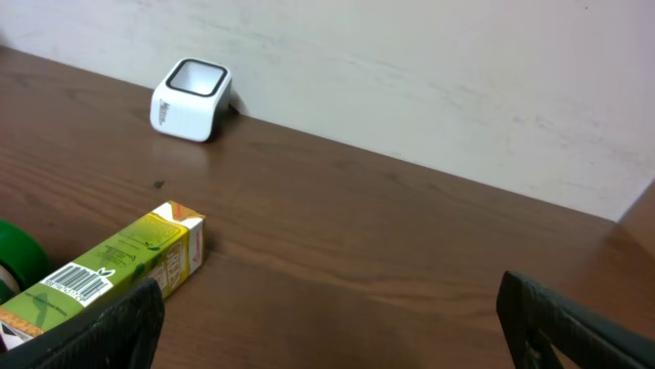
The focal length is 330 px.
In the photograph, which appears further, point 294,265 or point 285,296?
point 294,265

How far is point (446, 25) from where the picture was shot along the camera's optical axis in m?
0.52

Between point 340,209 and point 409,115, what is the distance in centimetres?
25.5

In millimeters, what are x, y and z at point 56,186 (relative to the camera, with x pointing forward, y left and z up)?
(338, 275, -3)

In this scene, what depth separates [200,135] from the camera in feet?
1.57

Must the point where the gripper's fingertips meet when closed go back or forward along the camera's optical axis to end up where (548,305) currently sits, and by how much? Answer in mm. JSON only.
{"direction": "back", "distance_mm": 20}

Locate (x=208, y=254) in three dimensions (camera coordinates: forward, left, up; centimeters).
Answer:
(31.3, 11.0, -6.8)

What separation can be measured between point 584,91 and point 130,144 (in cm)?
70.6

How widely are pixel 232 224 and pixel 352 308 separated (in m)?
0.15

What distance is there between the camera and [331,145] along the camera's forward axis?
0.60 metres

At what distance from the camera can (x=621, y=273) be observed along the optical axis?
48.4 centimetres

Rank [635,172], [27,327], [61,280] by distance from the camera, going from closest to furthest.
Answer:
[27,327]
[61,280]
[635,172]

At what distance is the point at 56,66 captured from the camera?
58.7cm

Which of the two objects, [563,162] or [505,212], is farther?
[563,162]

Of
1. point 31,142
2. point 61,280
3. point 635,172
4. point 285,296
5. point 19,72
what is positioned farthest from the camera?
point 635,172

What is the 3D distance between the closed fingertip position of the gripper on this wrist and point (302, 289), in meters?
0.22

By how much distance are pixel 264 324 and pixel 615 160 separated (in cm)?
67.9

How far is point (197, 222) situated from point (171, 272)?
41mm

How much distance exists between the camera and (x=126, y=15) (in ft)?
1.81

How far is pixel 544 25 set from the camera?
0.51 metres

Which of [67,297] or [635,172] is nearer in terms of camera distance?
[67,297]

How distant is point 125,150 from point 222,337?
0.29m

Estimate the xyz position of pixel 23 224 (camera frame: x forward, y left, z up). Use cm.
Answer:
(28.7, 26.4, -3.7)

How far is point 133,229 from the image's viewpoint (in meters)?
0.24

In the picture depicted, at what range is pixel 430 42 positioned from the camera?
1.742ft

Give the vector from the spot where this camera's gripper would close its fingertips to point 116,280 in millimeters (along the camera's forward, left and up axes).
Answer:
(106, 127, -24)

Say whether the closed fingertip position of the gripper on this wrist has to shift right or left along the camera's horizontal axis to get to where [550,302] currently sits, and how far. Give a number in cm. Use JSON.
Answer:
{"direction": "right", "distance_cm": 5.2}
